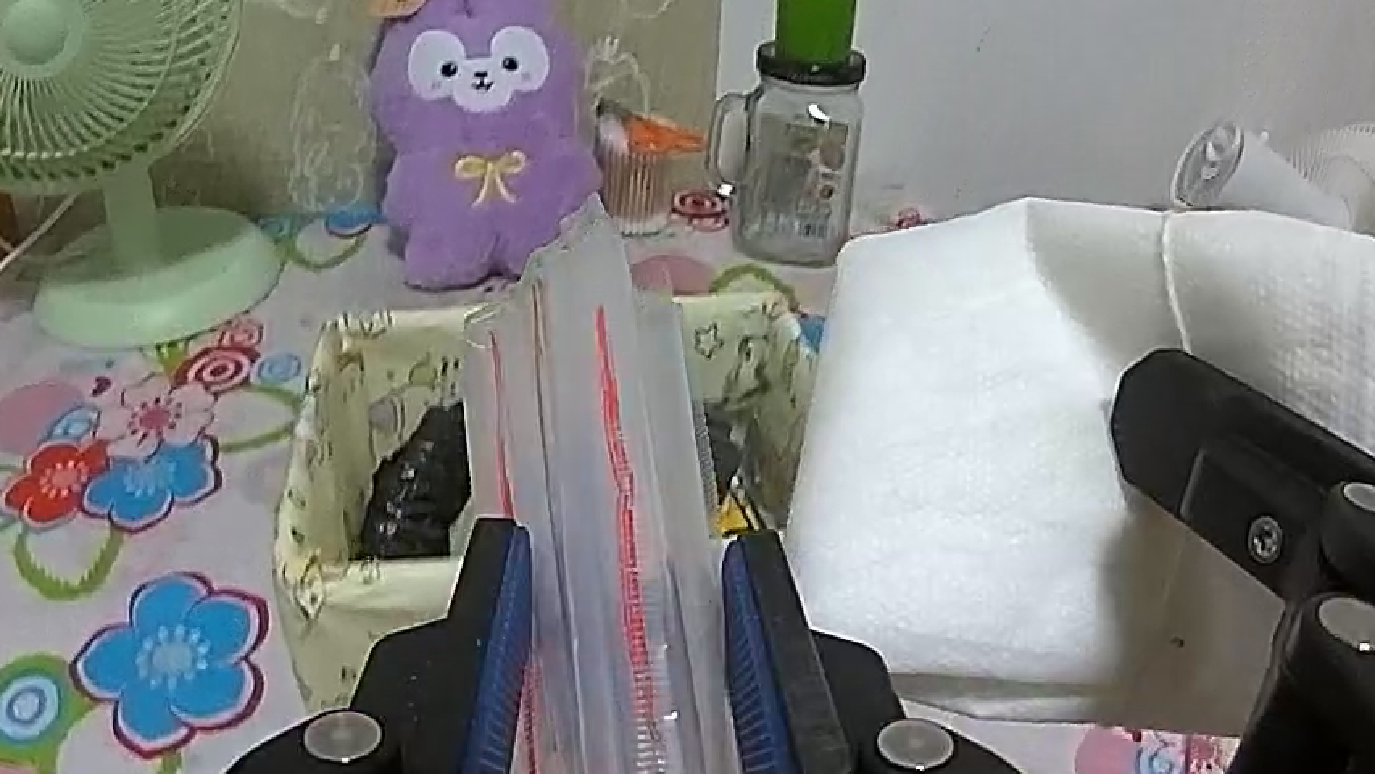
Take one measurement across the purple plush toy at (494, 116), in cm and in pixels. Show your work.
Real size: about 13.7 cm
Endpoints: (379, 133), (586, 104)
Size in pixels = sqrt((586 - 379)^2 + (133 - 104)^2) = 209 px
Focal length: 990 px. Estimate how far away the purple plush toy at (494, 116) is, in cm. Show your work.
Depth = focal length * real size / size in pixels = 990 * 13.7 / 209 = 64.9 cm
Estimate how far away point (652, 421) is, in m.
0.136
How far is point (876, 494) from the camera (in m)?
0.123
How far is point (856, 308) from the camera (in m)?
0.141
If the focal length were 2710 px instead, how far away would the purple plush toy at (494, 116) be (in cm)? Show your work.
Depth = focal length * real size / size in pixels = 2710 * 13.7 / 209 = 177.6 cm
